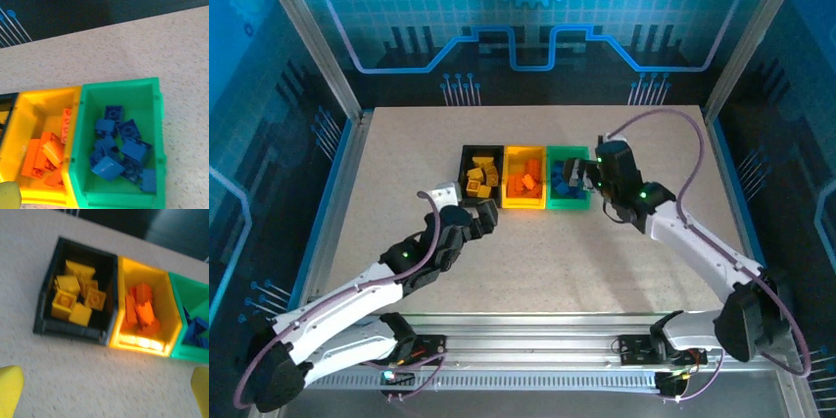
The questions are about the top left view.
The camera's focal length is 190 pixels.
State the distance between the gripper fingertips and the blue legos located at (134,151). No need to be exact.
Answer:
0.17 m
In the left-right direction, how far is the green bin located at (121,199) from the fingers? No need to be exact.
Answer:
0.01 m right
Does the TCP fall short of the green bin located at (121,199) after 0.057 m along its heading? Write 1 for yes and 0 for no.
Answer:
1
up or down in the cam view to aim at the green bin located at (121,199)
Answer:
Down
